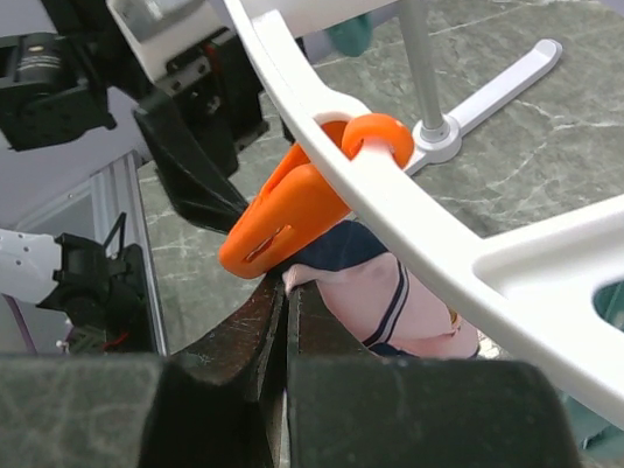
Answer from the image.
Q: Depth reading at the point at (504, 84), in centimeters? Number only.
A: 56.3
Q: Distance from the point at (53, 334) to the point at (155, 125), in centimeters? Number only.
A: 55.8
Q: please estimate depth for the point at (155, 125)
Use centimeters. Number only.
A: 25.1
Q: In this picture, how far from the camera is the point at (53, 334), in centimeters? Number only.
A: 67.5
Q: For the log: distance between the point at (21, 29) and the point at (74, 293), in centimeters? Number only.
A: 35.1
